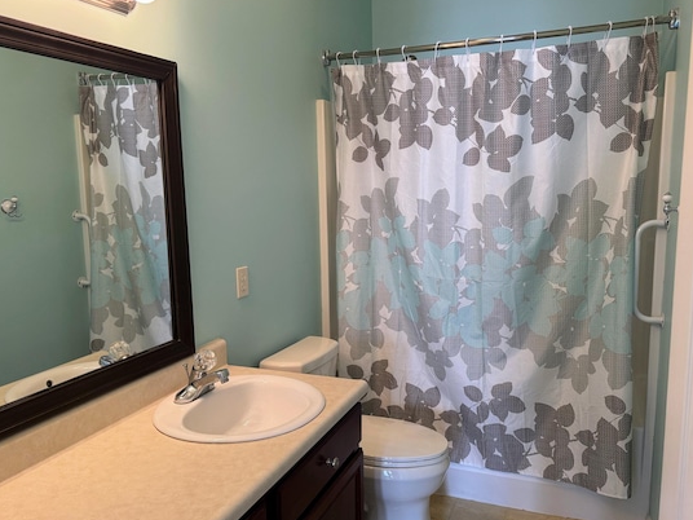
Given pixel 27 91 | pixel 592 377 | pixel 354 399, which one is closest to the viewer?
pixel 27 91

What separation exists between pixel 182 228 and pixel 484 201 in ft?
4.10

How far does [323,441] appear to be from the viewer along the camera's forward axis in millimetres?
1448

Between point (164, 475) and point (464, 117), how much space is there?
1783 millimetres

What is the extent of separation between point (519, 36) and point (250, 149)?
1.16 meters

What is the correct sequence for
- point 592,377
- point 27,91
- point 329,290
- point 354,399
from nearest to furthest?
point 27,91, point 354,399, point 592,377, point 329,290

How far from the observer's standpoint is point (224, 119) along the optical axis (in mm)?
1887

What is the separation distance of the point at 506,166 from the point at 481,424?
1.15 m

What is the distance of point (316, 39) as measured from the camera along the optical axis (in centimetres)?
246

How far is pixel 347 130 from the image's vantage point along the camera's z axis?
250 cm

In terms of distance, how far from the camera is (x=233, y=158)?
1939 millimetres

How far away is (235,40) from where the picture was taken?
193 cm

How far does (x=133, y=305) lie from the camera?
1.55 metres

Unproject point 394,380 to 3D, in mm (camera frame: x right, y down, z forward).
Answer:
(230, 572, 2572)

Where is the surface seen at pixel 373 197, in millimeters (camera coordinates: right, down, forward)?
(121, -285, 2492)

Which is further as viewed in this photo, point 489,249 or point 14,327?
point 489,249

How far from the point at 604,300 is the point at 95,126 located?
6.26 ft

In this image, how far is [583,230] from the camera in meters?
2.18

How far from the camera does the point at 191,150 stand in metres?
1.75

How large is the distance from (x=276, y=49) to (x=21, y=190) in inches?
48.5

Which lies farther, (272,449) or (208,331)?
(208,331)

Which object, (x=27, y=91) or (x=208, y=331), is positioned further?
(x=208, y=331)

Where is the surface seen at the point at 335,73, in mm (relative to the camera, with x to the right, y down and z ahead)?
(-49, -843, 2489)
